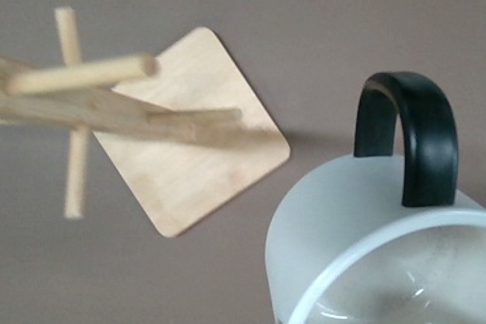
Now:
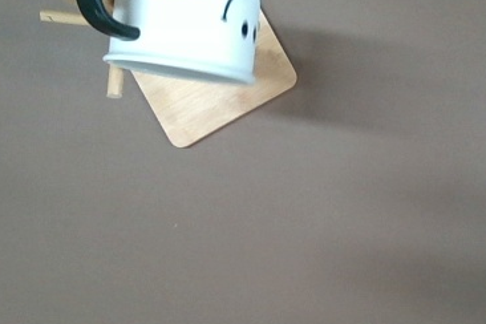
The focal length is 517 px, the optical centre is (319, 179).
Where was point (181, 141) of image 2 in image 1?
[169, 230]
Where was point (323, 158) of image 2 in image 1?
hidden
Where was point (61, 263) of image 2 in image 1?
out of view
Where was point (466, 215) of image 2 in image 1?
out of view
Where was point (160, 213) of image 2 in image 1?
[152, 310]
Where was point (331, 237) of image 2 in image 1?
hidden
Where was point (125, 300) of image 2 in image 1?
out of view
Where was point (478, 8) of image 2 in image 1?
[481, 59]
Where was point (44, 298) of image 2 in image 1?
out of view
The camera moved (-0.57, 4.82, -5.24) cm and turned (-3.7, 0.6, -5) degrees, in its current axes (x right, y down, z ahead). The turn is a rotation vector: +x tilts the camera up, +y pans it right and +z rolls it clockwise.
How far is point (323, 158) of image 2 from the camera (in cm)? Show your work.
Match in image 1: hidden, so can't triangulate
Depth ≈ 58.2 cm
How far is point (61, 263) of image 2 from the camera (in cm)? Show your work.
Match in image 1: out of view, so can't triangulate
Depth ≈ 60.8 cm
